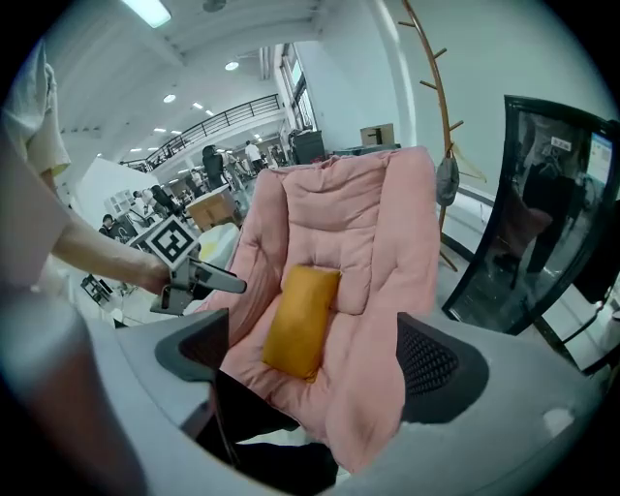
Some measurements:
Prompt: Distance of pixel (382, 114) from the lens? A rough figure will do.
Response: 111 cm

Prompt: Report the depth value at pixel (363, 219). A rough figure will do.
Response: 44 cm

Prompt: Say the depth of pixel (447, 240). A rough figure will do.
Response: 98 cm

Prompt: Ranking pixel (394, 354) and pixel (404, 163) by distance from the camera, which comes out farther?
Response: pixel (404, 163)

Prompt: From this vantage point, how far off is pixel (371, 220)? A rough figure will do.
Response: 43 cm

